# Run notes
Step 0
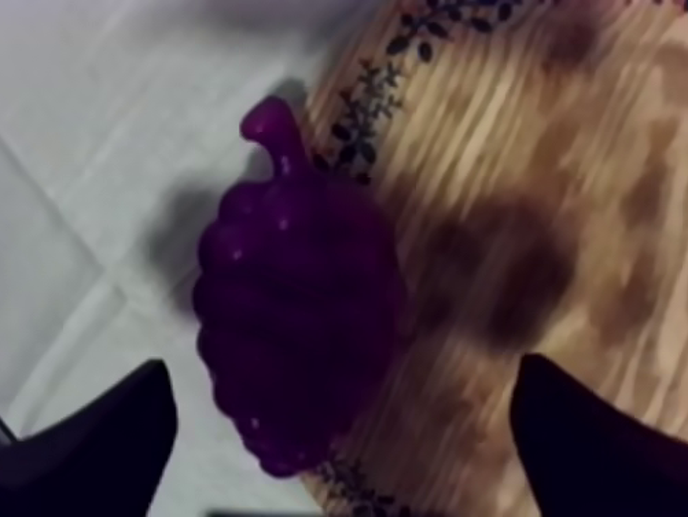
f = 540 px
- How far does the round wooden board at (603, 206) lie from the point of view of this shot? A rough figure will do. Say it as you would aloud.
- eighteen centimetres
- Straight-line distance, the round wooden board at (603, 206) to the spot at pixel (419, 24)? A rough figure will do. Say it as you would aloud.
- nine centimetres
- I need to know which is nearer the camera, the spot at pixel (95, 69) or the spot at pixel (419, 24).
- the spot at pixel (419, 24)
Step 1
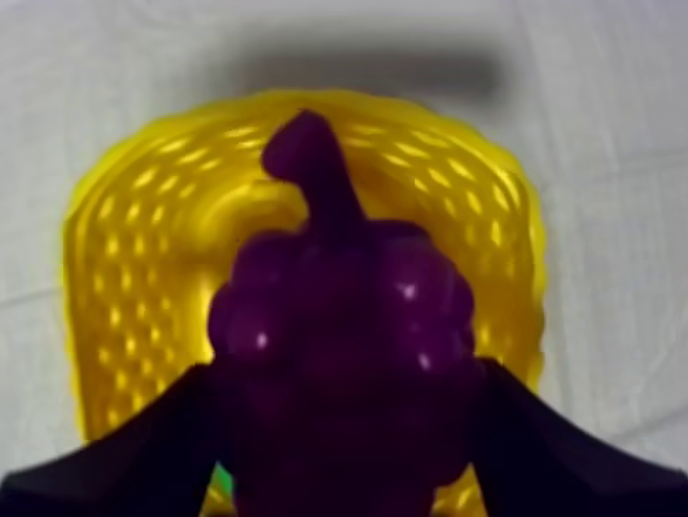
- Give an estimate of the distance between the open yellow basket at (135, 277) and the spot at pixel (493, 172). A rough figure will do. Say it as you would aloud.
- fourteen centimetres
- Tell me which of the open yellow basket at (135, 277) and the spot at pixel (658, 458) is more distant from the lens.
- the spot at pixel (658, 458)
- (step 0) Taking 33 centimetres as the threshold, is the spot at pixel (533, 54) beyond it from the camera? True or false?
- false
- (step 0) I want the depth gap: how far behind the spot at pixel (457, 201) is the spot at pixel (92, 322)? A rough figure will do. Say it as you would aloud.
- four centimetres
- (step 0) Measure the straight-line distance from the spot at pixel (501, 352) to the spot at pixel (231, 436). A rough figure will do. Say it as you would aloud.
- twelve centimetres
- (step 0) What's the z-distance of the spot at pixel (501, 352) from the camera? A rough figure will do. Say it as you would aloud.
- nineteen centimetres
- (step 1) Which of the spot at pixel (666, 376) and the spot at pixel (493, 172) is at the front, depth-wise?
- the spot at pixel (493, 172)
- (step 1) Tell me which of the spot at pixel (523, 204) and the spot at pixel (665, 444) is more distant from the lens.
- the spot at pixel (665, 444)
